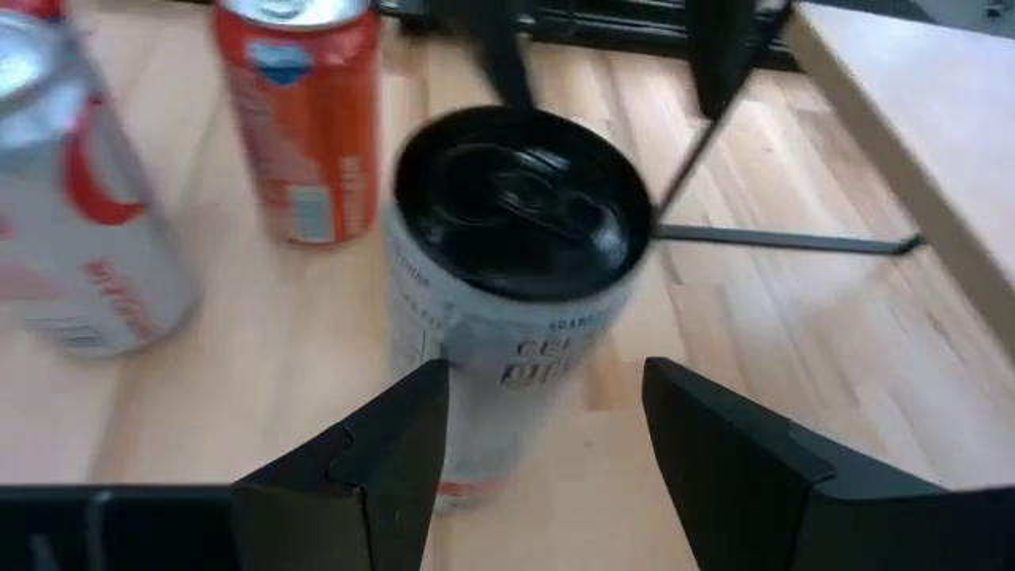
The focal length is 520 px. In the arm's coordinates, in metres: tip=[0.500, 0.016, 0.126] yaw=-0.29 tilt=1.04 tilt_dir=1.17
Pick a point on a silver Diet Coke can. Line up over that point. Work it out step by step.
Silver Diet Coke can: pixel (92, 276)
Where the gripper would land: (554, 376)
Gap right in the picture ≈ -0.147 m
Gap up in the picture ≈ 0.064 m
Picture right, in the arm's axes = (cos(yaw), sin(yaw)) = (cos(-0.29), sin(-0.29)) = (0.958, -0.286)
Picture up, in the arm's axes = (-sin(yaw), cos(yaw)) = (0.286, 0.958)
Move = gap right · picture right + gap up · picture up = -0.147 · (0.958, -0.286) + 0.064 · (0.286, 0.958) = (-0.123, 0.103) m
New position = tip + move = (0.500, 0.016) + (-0.123, 0.103) = (0.377, 0.119) m
Length of the move = √((-0.123)² + 0.103²) = 0.160 m
Lined up already (within 0.02 m)? 0.160 ≥ 0.02, so no
